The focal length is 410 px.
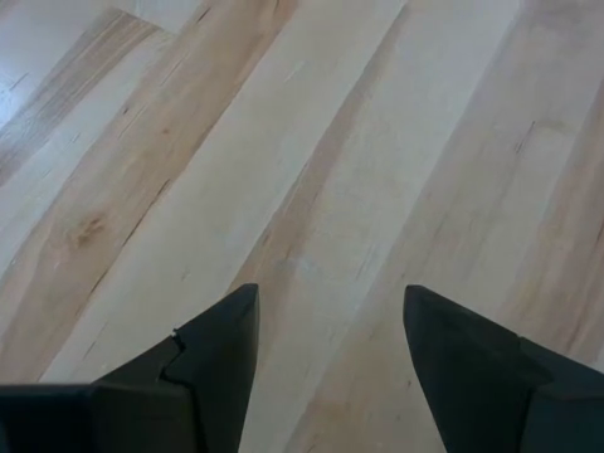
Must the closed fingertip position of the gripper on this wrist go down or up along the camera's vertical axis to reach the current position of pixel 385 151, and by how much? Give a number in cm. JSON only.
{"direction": "up", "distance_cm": 5.1}

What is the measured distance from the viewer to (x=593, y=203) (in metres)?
0.156

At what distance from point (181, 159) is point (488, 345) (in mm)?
139

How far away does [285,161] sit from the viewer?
168 millimetres

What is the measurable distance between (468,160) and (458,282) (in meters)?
0.050

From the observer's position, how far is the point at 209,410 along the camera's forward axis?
0.065 meters

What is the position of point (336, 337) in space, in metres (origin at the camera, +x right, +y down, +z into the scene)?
(0.012, 0.040, 0.147)

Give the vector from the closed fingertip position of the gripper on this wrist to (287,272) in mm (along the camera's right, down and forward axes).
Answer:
(-14, -3, 46)

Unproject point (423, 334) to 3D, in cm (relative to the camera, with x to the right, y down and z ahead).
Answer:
(2.8, 2.5, 9.3)

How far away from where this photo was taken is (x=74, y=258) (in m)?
0.161

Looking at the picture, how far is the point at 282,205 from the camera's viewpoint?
16.3 cm

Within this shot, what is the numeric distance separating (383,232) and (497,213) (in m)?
0.045

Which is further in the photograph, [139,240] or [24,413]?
[139,240]

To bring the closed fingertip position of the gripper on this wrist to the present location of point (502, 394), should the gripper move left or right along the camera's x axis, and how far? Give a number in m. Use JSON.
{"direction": "right", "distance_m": 0.024}

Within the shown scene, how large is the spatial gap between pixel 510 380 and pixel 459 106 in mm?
136

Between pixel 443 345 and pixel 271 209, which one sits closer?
pixel 443 345

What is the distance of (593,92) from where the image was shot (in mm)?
170

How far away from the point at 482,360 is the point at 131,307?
5.06 inches

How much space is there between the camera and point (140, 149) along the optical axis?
0.570 feet

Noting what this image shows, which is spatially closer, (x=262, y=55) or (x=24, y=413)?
(x=24, y=413)

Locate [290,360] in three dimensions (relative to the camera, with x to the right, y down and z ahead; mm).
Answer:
(-4, 48, 146)

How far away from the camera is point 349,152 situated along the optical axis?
16.8cm

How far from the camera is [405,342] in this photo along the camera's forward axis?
14.6 centimetres

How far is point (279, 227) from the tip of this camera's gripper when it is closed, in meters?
0.057

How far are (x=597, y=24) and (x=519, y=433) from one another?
19.4 cm

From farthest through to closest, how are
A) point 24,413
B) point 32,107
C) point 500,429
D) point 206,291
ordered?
1. point 32,107
2. point 206,291
3. point 500,429
4. point 24,413

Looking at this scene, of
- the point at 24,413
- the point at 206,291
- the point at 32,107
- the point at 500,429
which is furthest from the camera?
the point at 32,107
